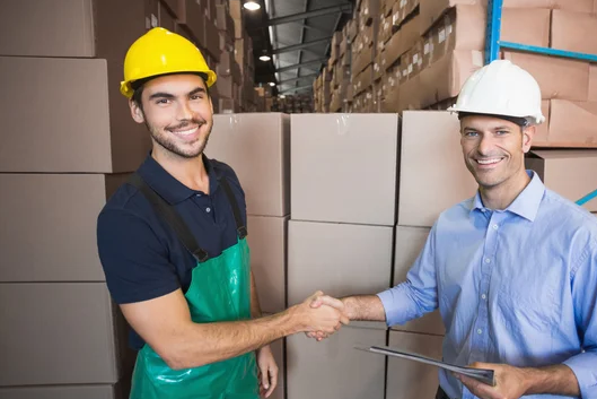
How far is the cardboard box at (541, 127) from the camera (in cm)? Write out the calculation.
Edges: (544, 99), (539, 146)
Actual size: about 30.0 cm
Size in pixels = sqrt((544 - 539)^2 + (146 - 99)^2) = 47 px
Focal length: about 390 px
Depth = focal length * actual size / size in pixels = 390 * 30.0 / 47 = 248.9 cm
